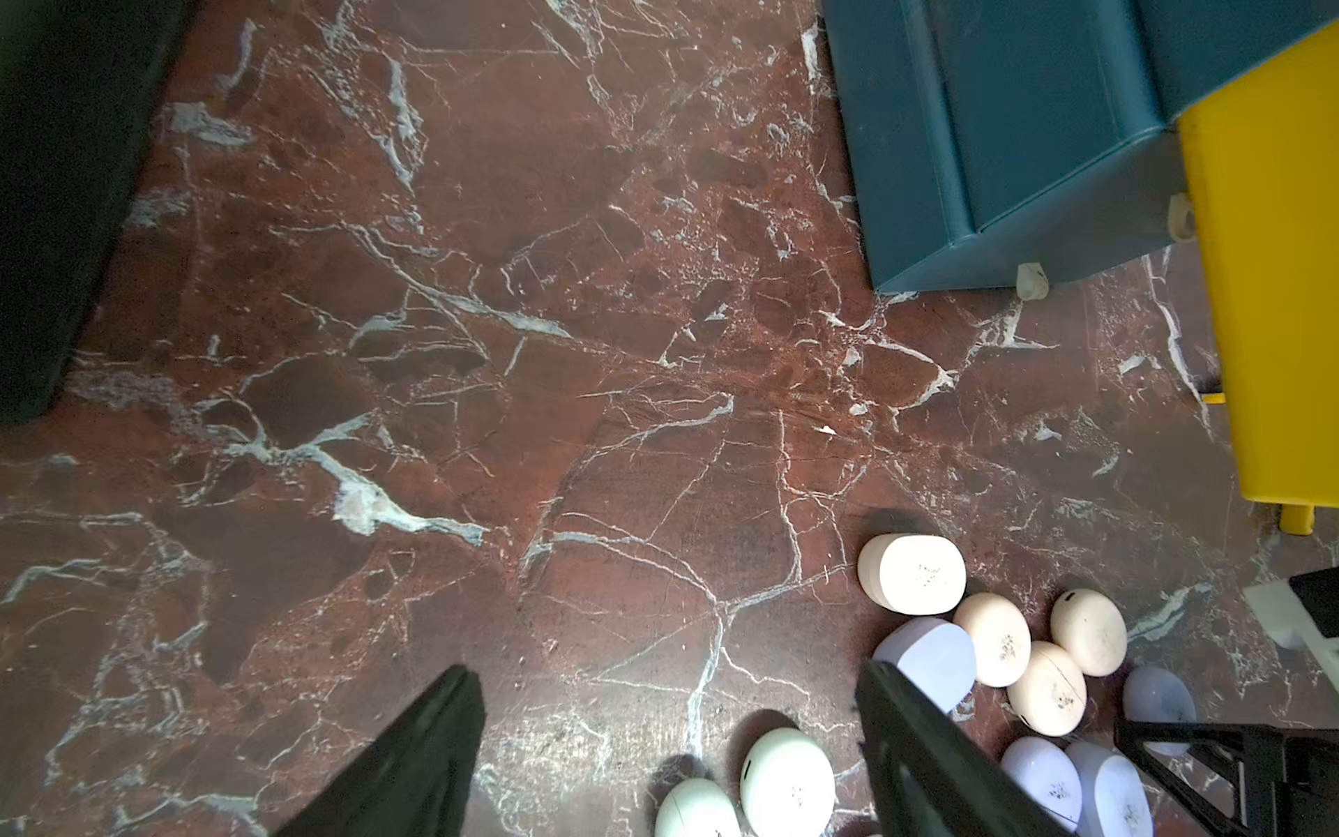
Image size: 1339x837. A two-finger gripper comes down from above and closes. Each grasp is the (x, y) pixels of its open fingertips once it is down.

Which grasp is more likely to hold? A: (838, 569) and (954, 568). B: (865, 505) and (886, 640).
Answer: A

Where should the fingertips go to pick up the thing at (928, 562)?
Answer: [[849, 606], [944, 535]]

